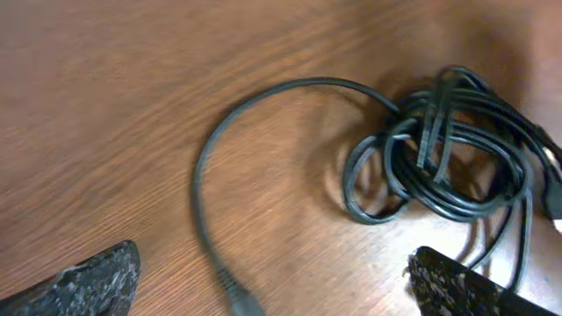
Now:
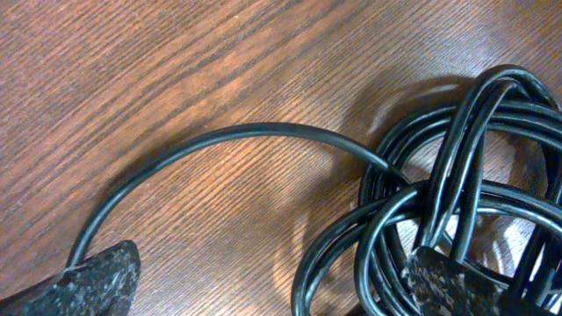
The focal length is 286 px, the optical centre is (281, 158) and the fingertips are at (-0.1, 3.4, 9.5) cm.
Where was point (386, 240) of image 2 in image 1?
[399, 153]
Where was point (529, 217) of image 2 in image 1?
[486, 144]
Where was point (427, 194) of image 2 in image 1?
[421, 121]
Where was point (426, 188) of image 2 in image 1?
[421, 119]
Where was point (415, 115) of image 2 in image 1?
[411, 92]
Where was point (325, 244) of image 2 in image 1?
[358, 149]
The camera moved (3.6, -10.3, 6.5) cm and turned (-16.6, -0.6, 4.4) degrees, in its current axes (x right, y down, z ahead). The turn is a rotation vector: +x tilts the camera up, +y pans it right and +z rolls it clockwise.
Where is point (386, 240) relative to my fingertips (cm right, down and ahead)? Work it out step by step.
Same point in image 1: (399, 153)
Lens distortion: small
Corrected for the turn = (399, 153) rotated by (16.6, 0.6, -4.4) degrees = (405, 57)
Disparity in y = 57 - 240 = -183 px
Pixels from centre = 57 - 158 = -101 px
Depth = (focal length * move down - pixels from centre * move ahead) / disparity = (286 * (-10.3) - (-101) * 6.5) / (-183) = (-2945.8 - (-656.5)) / (-183) = -2289.3 / (-183) = 12.5 cm
Right of the camera = (x - centre x) * depth / focal length = (386 - 281) * 12.5 / 286 = 4.6 cm
Down from the camera = (y - centre y) * depth / focal length = (240 - 158) * 12.5 / 286 = 3.6 cm
From the fingertips = (right, down, depth) - fingertips = (4.6, 3.6, 12.5) - (-0.1, 3.4, 9.5) = (4.7, 0.2, 3.0) cm
Would closing now pinch that exact spot? no
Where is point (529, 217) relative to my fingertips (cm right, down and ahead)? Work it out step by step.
Same point in image 1: (486, 144)
Lens distortion: small
Corrected for the turn = (486, 144) rotated by (16.6, 0.6, -4.4) degrees = (500, 39)
Disparity in y = 39 - 217 = -178 px
Pixels from centre = 39 - 158 = -119 px
Depth = (focal length * move down - pixels from centre * move ahead) / disparity = (286 * (-10.3) - (-119) * 6.5) / (-178) = (-2945.8 - (-773.5)) / (-178) = -2172.3 / (-178) = 12.2 cm
Right of the camera = (x - centre x) * depth / focal length = (529 - 281) * 12.2 / 286 = 10.6 cm
Down from the camera = (y - centre y) * depth / focal length = (217 - 158) * 12.2 / 286 = 2.5 cm
From the fingertips = (right, down, depth) - fingertips = (10.6, 2.5, 12.2) - (-0.1, 3.4, 9.5) = (10.7, -0.9, 2.7) cm
Would closing now pinch that exact spot? no
